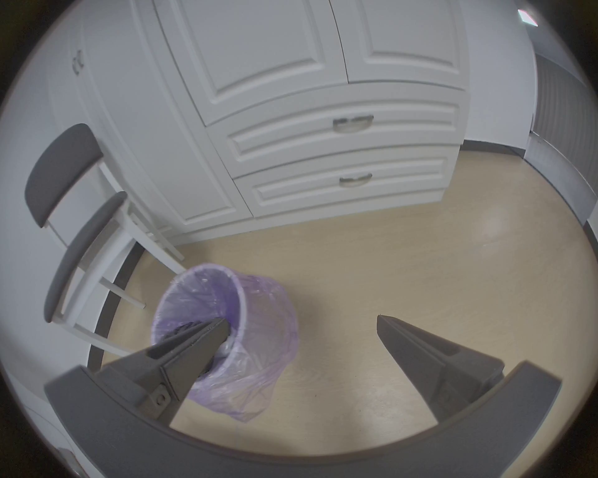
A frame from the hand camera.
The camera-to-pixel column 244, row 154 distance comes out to 436 millimetres.
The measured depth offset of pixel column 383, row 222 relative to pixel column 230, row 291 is 266 millimetres.
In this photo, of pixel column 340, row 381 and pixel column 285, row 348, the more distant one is pixel column 340, row 381.
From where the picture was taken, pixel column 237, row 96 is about 311 millimetres away.
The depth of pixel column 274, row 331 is 240 millimetres.
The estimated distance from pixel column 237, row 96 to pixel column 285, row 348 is 570 millimetres.
